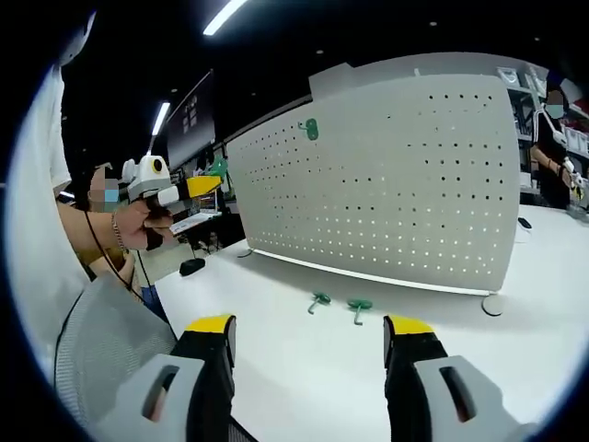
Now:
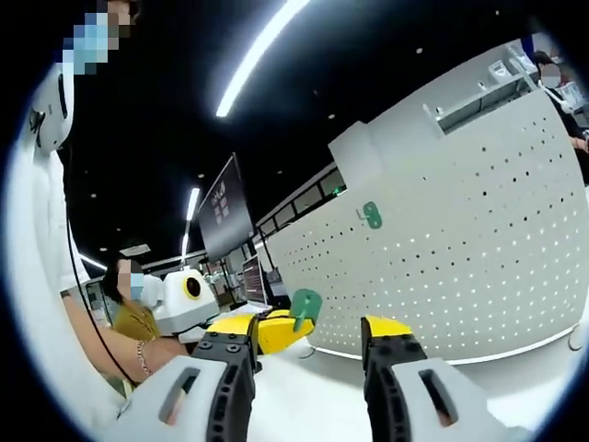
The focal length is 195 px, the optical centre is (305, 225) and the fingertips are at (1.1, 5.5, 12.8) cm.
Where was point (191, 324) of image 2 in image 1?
[154, 187]
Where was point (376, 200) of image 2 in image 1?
[318, 118]
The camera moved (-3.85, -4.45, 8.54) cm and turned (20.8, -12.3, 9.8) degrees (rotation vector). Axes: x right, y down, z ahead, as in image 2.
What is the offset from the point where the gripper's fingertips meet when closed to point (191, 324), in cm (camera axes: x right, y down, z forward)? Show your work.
Same point in image 1: (154, 187)
Lens distortion: too large to triangulate
Depth by eye ≈ 15.9 cm
Right of the camera ≈ -11.9 cm
Down from the camera ≈ 10.3 cm
Offset = (right, down, depth) - fingertips = (-11.9, 10.3, 15.9) - (1.1, 5.5, 12.8) = (-13.0, 4.8, 3.1) cm
Is that point where the fingertips would close? no
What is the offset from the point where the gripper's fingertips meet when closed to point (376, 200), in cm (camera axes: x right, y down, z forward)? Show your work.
Same point in image 1: (318, 118)
Lens distortion: too large to triangulate
Depth by eye ≈ 29.5 cm
Right of the camera ≈ 11.4 cm
Down from the camera ≈ -4.1 cm
Offset = (right, down, depth) - fingertips = (11.4, -4.1, 29.5) - (1.1, 5.5, 12.8) = (10.3, -9.6, 16.7) cm
Is that point where the fingertips would close? no
